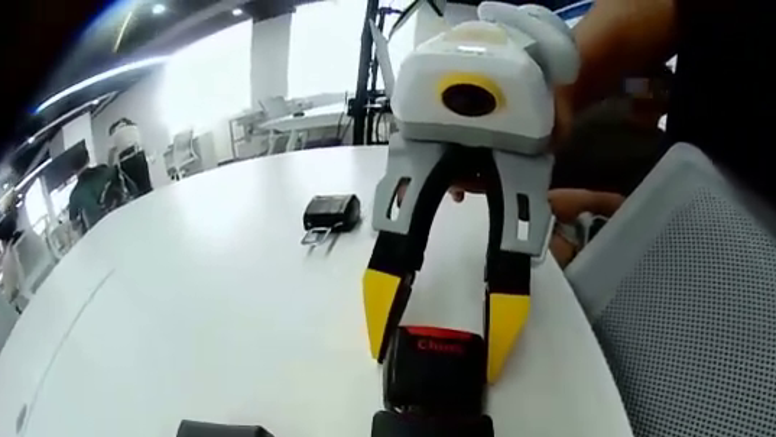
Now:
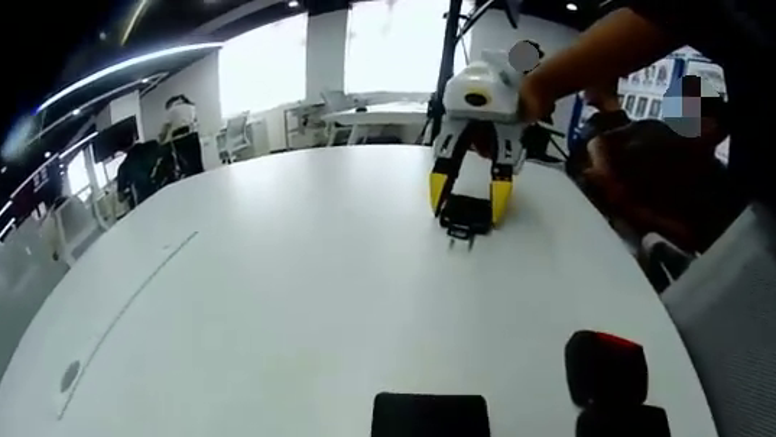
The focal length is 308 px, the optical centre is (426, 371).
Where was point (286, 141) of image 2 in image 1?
[233, 151]
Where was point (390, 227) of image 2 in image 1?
[260, 244]
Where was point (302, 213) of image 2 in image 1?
[193, 240]
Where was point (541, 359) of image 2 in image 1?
[366, 369]
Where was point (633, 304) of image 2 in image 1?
hidden
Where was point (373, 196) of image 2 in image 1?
[259, 211]
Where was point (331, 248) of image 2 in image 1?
[203, 275]
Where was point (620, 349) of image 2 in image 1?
[447, 349]
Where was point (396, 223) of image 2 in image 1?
[267, 238]
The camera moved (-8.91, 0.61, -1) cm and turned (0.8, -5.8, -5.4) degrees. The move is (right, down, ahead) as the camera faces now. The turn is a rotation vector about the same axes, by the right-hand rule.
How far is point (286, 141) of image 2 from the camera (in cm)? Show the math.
In image 1: (233, 151)
Lens distortion: too large to triangulate
Estimated depth ≈ 306.3 cm
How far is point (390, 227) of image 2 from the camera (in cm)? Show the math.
In image 1: (260, 244)
Lens distortion: too large to triangulate
Estimated depth ≈ 27.6 cm
